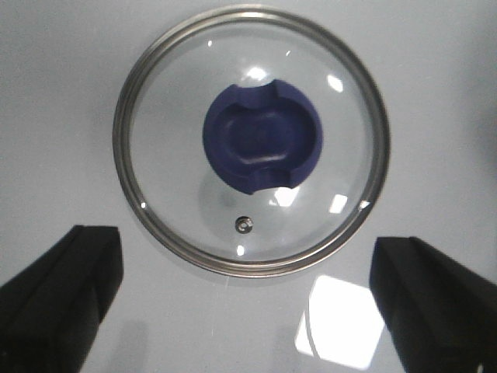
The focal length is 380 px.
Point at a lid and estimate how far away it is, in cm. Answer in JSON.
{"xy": [252, 140], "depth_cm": 19.6}
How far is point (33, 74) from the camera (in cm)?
23.9
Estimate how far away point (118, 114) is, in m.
0.240
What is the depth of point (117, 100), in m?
0.242
